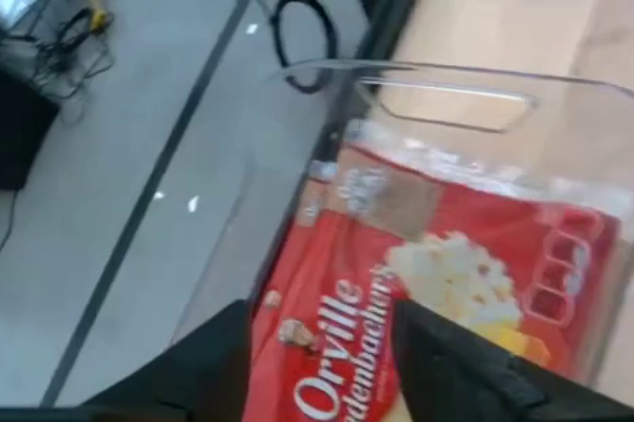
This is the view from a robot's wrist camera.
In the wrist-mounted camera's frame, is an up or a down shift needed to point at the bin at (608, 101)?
Up
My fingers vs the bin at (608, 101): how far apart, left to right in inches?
6.6 inches to the right
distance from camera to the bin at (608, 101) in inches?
Approx. 9.4 inches
